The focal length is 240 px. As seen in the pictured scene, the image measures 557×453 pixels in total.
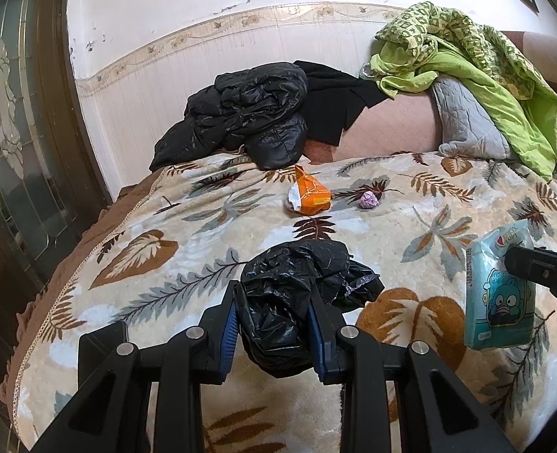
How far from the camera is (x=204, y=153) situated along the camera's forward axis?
632 mm

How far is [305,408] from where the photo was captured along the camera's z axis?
13.5 cm

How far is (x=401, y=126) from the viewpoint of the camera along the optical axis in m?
0.611

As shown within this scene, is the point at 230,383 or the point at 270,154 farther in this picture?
the point at 270,154

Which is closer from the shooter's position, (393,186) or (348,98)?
(393,186)

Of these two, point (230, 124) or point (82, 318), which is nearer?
point (82, 318)

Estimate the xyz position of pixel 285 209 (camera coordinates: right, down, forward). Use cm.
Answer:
(1.1, -2.7, 38.1)

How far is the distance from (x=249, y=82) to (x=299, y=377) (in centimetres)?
68.9

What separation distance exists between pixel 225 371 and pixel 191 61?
3.320 feet

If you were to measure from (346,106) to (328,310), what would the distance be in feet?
2.191

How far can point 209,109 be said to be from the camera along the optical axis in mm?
620

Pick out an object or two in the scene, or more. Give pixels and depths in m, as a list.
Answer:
- purple wad (369, 201): 0.358 m
- bed (197, 239): 0.363 m
- orange wrapper (311, 197): 0.355 m
- black bag (282, 312): 0.100 m

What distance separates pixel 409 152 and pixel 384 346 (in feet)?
2.411

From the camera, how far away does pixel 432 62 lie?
20.57 inches

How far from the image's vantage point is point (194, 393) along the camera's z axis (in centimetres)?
5.2

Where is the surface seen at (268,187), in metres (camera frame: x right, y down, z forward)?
(-0.020, -0.082, 0.490)

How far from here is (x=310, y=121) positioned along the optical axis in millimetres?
617

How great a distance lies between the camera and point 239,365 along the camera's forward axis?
0.175 meters
